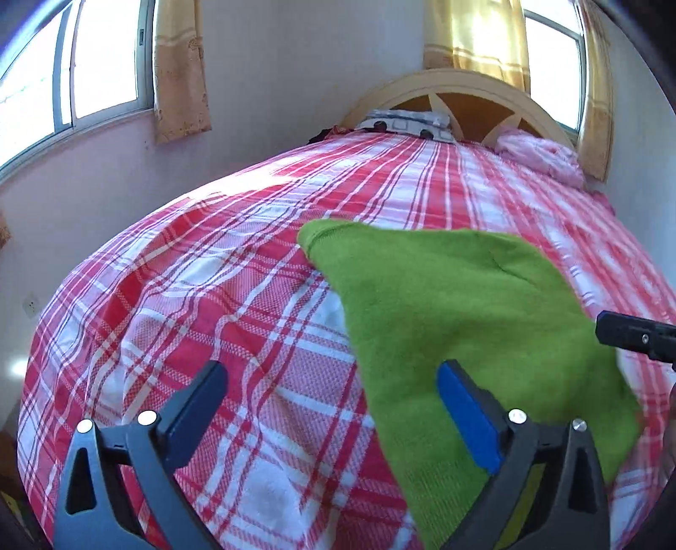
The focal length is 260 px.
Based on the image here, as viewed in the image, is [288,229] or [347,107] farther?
[347,107]

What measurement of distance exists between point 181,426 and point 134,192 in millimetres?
1307

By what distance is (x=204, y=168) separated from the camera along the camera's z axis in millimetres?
1198

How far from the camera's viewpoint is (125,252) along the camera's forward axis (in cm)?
27.9

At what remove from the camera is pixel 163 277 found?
0.238 metres

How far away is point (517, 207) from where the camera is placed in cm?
41.0

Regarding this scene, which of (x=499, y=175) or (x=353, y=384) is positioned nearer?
(x=353, y=384)

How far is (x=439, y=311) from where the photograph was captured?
0.422ft

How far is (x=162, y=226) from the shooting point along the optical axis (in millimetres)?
308

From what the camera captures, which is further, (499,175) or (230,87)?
(230,87)

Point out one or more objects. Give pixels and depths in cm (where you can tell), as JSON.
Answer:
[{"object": "pink cloth", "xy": [545, 157]}, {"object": "wooden headboard", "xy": [456, 97], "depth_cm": 118.3}, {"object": "folded green knit garment", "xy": [465, 313], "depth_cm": 12.8}]

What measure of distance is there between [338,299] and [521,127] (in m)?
1.848

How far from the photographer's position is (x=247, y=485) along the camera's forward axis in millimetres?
105

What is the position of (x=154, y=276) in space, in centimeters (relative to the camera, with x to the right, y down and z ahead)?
(-19.3, -1.4, 23.7)

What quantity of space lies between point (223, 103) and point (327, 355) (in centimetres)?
158.1

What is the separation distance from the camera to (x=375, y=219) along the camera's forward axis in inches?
13.34

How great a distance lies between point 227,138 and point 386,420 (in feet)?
5.333

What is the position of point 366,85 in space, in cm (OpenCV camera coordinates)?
(25.7, -143.7, 139.4)
